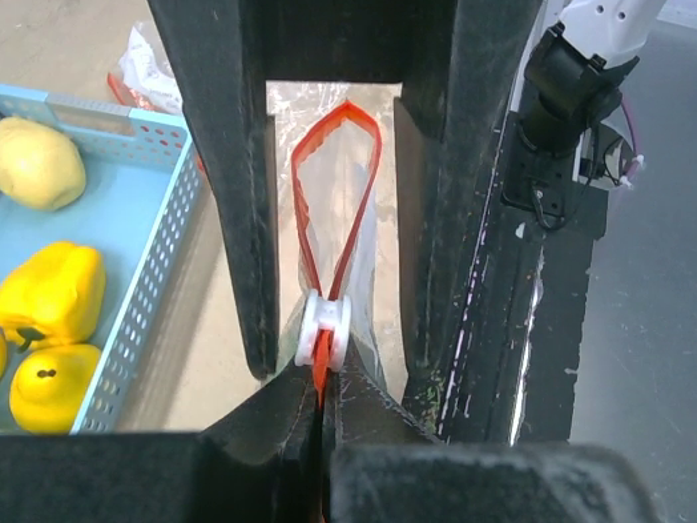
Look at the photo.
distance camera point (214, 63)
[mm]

82 mm

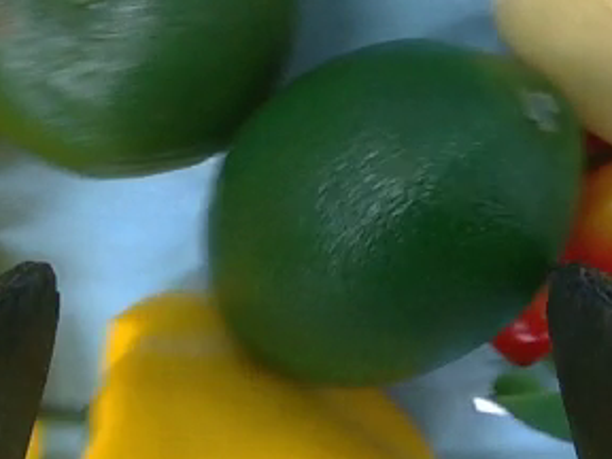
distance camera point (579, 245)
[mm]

171 mm

